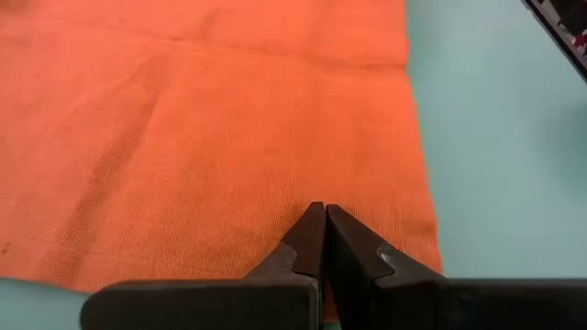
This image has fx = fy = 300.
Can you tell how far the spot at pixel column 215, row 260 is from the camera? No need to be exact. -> about 0.10 meters
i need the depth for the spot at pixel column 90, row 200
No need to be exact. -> about 0.11 meters
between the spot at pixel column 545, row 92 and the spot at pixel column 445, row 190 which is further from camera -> the spot at pixel column 545, row 92
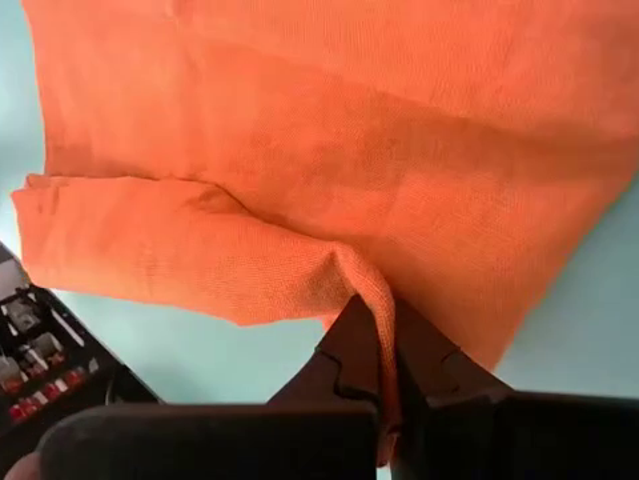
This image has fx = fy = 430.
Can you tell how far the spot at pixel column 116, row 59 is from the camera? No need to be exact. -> about 0.18 meters
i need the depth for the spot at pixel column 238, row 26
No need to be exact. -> about 0.14 meters
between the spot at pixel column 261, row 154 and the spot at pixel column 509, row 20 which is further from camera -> the spot at pixel column 261, row 154
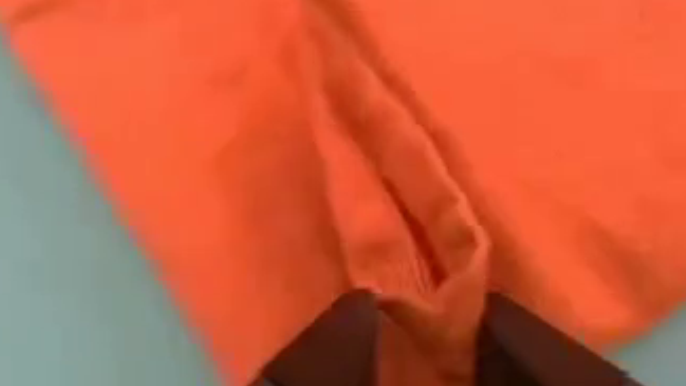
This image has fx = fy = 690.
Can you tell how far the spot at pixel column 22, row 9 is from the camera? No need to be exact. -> about 0.15 meters
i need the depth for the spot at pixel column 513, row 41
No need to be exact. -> about 0.13 meters
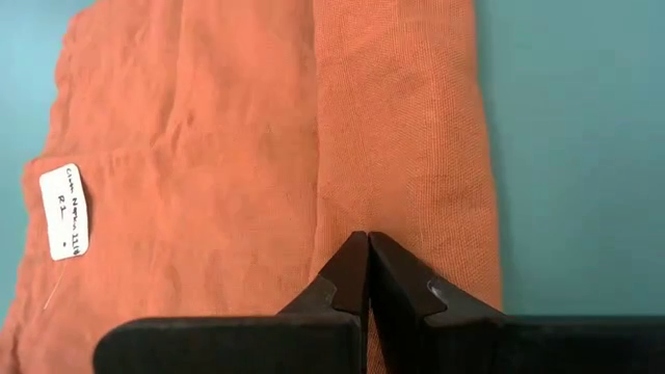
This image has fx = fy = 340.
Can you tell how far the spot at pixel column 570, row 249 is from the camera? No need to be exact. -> about 0.10 meters
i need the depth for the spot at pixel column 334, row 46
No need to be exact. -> about 0.13 meters
